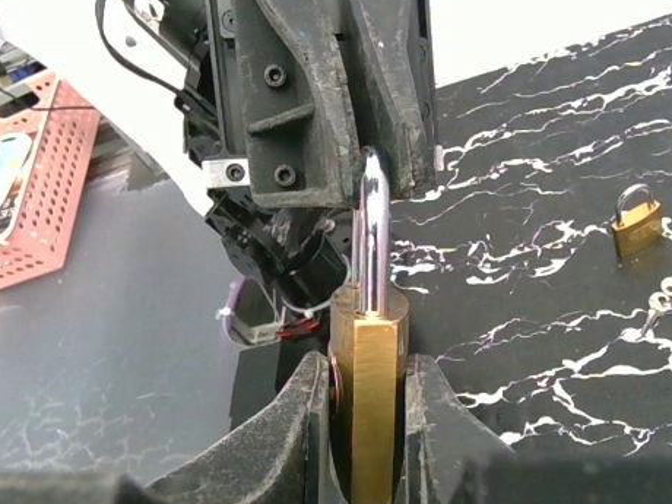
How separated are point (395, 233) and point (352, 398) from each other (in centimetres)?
45.5

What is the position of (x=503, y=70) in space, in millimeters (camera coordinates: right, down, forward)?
(175, -188, 654)

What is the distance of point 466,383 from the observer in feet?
1.44

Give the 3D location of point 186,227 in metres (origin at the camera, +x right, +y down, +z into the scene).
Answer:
(-0.163, -0.026, 0.727)

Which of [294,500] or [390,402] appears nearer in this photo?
[294,500]

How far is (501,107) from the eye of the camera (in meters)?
0.62

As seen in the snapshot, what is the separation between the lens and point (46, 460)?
587mm

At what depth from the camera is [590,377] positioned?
15.70 inches

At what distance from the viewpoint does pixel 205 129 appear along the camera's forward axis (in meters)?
0.34

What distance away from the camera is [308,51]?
6.09 inches

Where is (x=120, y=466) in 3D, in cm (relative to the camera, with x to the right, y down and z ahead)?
(-17.9, 18.0, 54.1)

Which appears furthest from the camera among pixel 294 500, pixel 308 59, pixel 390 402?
pixel 308 59

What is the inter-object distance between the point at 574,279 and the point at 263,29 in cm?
33.7

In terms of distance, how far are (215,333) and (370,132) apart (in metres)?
0.47

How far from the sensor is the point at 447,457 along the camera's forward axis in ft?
0.26

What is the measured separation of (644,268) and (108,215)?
0.63 metres

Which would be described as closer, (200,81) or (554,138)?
(200,81)

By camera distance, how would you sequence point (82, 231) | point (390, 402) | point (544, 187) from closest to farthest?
point (390, 402)
point (544, 187)
point (82, 231)

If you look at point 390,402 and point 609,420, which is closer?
point 390,402

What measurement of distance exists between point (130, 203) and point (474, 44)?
452mm

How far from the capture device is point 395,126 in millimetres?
139

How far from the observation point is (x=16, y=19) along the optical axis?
1.361ft
